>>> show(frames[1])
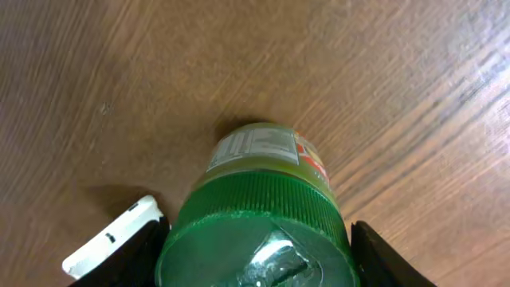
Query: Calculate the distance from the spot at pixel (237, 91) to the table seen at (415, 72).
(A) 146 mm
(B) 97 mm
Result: B
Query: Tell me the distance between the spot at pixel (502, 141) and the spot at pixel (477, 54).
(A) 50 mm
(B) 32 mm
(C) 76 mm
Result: A
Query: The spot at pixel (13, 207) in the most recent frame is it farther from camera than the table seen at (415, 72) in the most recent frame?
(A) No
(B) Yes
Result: B
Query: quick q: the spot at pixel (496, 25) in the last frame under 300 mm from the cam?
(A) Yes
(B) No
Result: A
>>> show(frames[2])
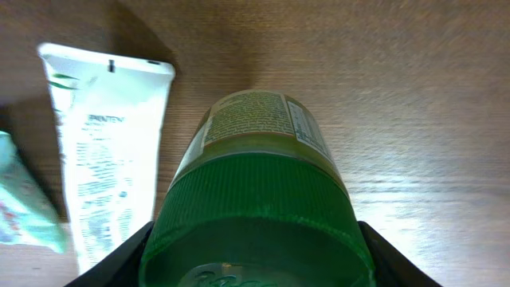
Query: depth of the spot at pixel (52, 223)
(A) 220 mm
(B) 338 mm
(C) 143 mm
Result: A
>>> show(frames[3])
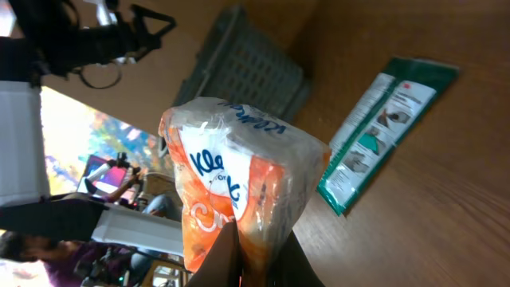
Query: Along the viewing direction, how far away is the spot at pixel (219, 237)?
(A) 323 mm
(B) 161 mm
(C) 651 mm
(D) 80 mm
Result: D
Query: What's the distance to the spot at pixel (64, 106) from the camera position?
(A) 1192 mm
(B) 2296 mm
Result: B
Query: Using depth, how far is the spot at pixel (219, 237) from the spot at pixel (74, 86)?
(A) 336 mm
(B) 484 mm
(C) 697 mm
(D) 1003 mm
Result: D
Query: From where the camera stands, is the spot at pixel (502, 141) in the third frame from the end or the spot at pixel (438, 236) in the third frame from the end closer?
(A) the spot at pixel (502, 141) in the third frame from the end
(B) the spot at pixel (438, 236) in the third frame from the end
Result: A
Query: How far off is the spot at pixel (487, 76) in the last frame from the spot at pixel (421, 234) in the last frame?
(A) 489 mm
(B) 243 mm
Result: B
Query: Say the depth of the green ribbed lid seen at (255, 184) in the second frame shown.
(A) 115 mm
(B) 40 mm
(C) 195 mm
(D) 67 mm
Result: D
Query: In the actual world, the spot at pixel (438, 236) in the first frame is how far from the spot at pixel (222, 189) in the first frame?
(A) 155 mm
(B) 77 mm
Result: A
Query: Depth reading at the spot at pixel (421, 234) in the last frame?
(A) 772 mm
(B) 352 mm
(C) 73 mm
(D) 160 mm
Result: B
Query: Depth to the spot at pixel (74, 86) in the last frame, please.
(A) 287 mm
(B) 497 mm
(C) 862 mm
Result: C
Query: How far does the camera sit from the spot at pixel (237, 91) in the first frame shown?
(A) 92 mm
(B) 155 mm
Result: B
